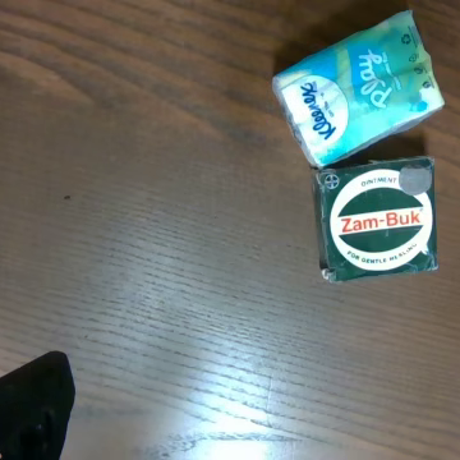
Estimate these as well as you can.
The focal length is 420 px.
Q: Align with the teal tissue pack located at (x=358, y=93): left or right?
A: Right
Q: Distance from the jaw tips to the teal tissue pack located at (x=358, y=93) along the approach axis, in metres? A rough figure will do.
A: 0.14m
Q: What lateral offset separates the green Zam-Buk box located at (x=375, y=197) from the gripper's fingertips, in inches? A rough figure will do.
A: 2in to the right
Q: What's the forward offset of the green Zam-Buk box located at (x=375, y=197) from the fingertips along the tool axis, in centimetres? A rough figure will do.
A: 14cm
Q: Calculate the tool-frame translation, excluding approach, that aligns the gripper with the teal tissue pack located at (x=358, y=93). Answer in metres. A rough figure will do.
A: 0.04m to the right, then 0.04m up
